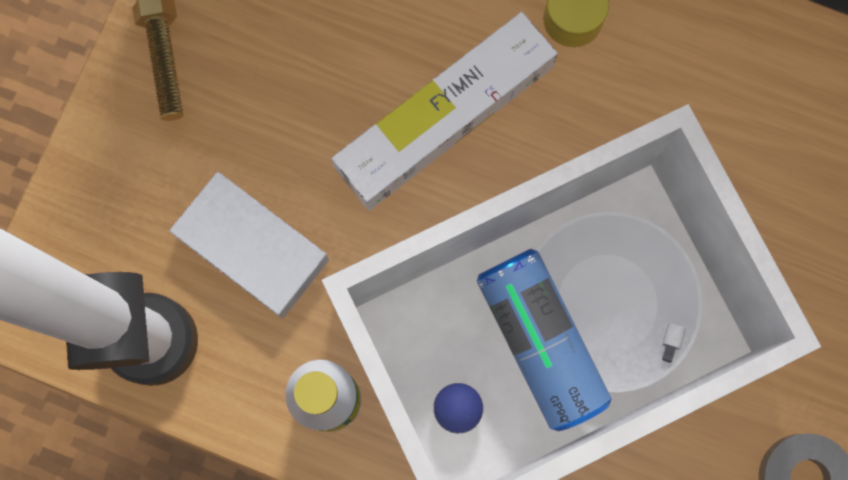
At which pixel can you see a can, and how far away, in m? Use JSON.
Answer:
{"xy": [544, 341], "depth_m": 0.882}

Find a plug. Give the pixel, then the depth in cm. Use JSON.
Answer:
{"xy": [672, 341], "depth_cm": 93.3}

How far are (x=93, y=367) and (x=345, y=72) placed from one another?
339 mm

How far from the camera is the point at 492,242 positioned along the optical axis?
97.6 cm

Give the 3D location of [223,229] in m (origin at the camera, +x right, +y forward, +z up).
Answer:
(-0.161, 0.949, 0.008)

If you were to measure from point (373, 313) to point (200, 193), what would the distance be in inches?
6.71

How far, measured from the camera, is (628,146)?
0.87 meters

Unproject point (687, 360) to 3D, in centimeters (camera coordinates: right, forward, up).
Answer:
(21.4, 95.9, -9.8)

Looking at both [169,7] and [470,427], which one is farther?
[169,7]

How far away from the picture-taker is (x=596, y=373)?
2.932 feet

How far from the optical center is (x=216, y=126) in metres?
1.00

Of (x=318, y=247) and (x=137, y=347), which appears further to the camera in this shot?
(x=318, y=247)

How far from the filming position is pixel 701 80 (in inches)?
39.52

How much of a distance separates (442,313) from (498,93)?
0.18 metres

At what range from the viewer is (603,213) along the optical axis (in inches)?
37.62

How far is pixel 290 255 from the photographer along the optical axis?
945 millimetres

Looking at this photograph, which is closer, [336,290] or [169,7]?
[336,290]

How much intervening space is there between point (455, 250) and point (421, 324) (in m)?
0.08

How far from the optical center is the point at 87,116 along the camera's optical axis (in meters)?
1.00
